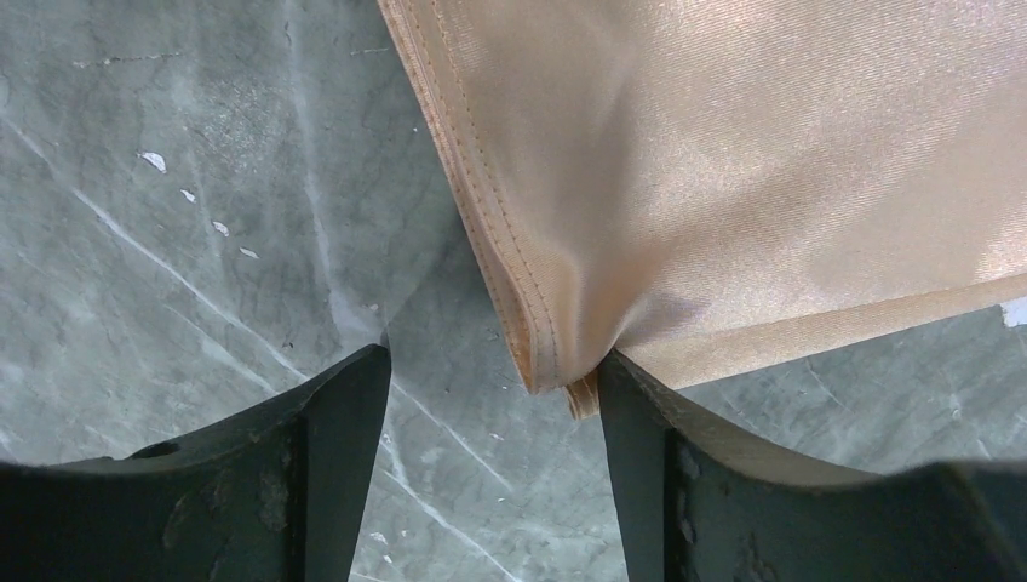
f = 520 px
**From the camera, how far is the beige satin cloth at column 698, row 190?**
12.3 centimeters.

